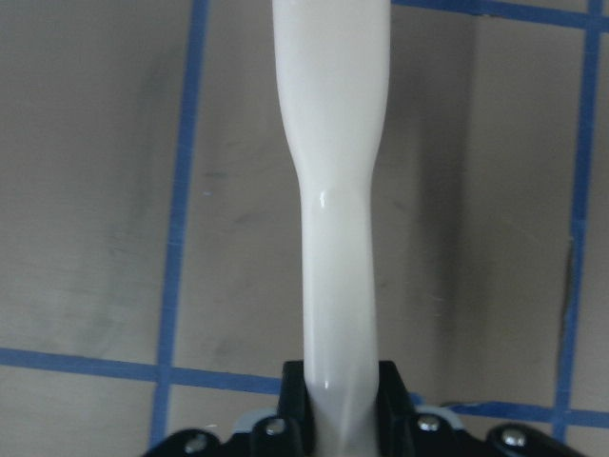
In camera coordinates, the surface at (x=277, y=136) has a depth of 26.1cm.
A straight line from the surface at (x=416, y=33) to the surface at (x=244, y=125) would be 11.6cm long.
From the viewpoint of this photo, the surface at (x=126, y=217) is 26.0cm away.
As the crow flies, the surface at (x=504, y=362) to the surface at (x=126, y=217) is 24.1cm.
